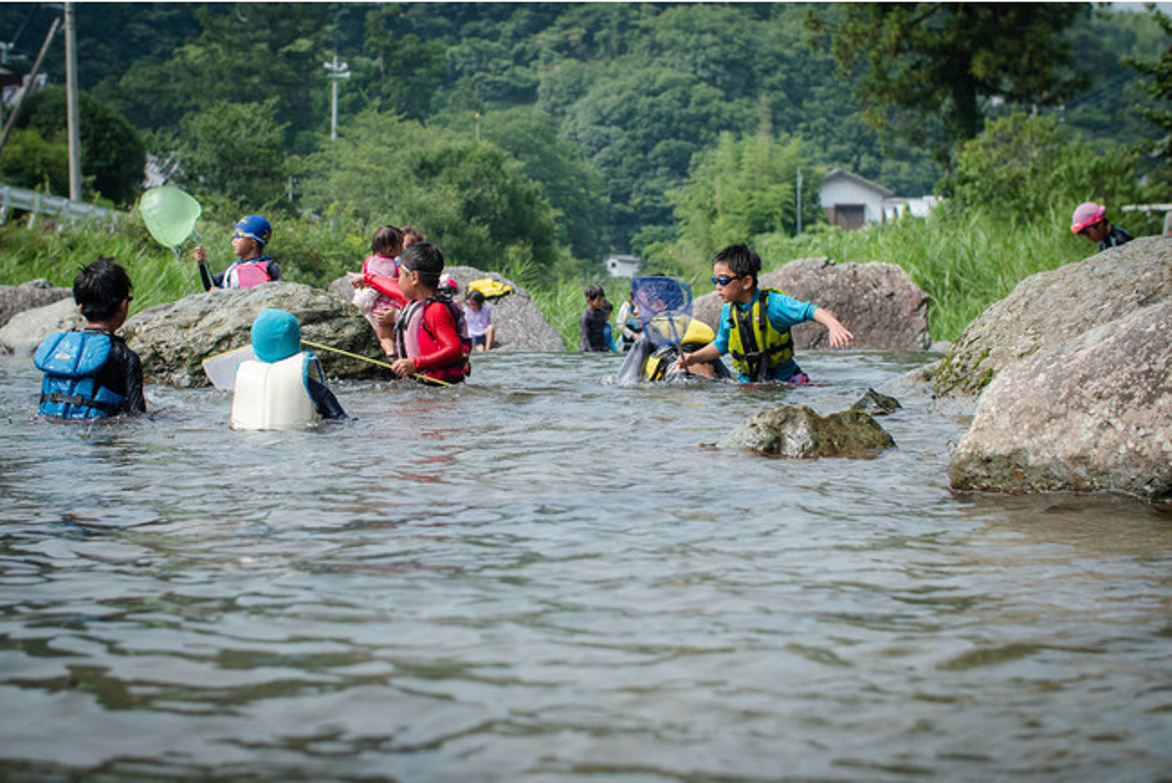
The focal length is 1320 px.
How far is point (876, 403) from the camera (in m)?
9.523
